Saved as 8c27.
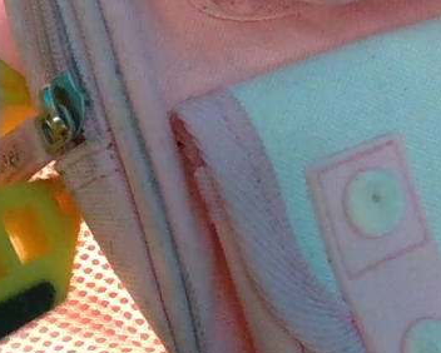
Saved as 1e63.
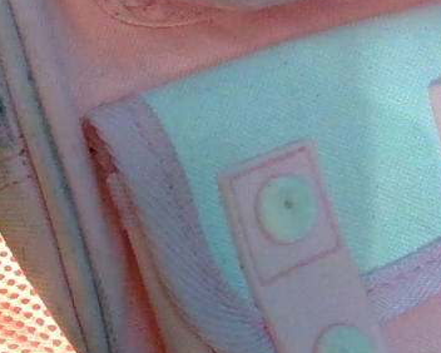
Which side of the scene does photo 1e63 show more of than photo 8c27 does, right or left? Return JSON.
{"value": "right"}

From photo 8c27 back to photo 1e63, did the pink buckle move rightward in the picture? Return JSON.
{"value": "no"}

